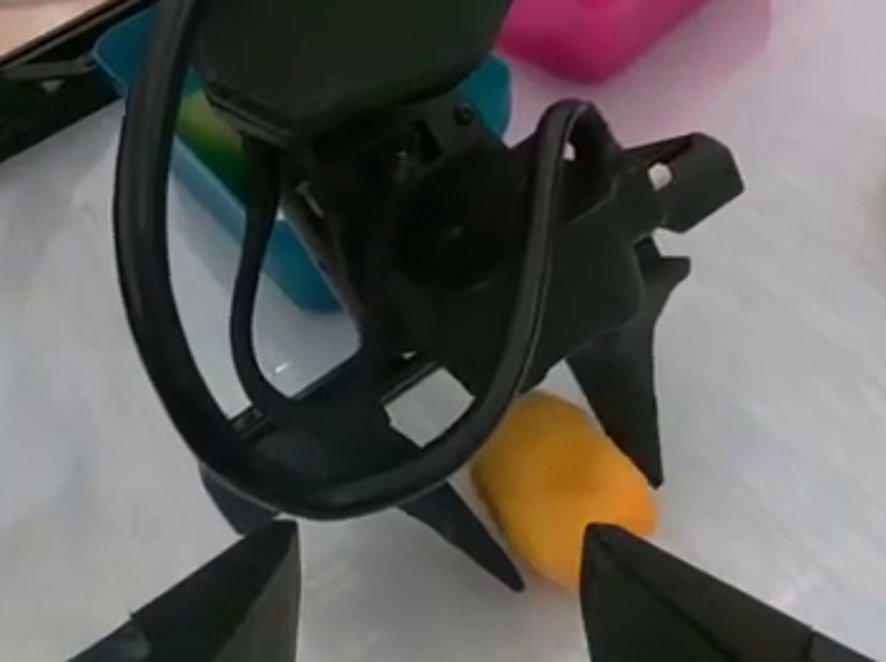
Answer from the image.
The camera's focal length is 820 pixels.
How much should the hand move in the plane at right angles to the fingers to point right at the teal basket near (119, 51)?
Left: 136 mm / up: 81 mm.
How far in the gripper's pointing direction does the teal basket near (119, 51) lie beyond the fingertips?
340 mm.
How much does the wrist need to advance for the fingertips to be even with the pink basket near (593, 16)?
324 mm.
The pink basket near (593, 16) is the target. How far do I shift sideways and vertically to align?
Right: 92 mm / up: 95 mm.
